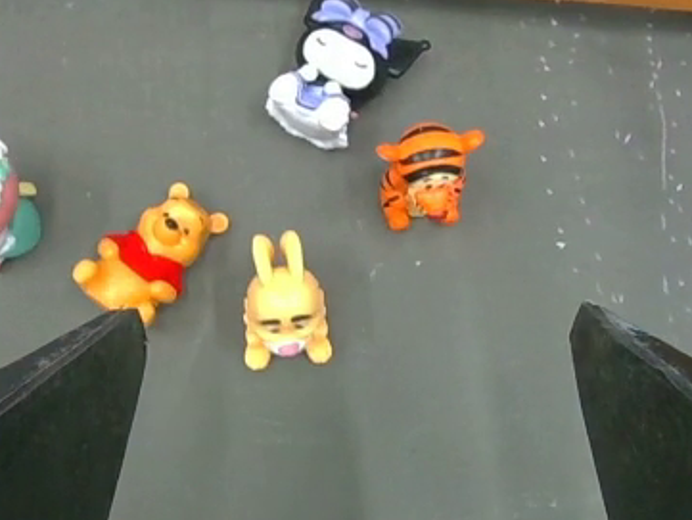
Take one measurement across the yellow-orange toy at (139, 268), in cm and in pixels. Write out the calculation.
Actual span ≈ 4.7 cm
Edge pixels: (101, 306), (202, 206)
Apparent span = √((202 - 101)² + (306 - 206)²) = 142 px
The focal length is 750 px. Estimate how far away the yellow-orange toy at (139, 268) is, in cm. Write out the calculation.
Distance from the camera = focal length × actual span / apparent span = 750 × 4.7 / 142 = 24.8 cm
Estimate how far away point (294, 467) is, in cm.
24.8
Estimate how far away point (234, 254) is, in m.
0.274
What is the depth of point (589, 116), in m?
0.305
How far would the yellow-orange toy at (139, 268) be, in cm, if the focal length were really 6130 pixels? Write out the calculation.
Distance from the camera = focal length × actual span / apparent span = 6130 × 4.7 / 142 = 202.9 cm
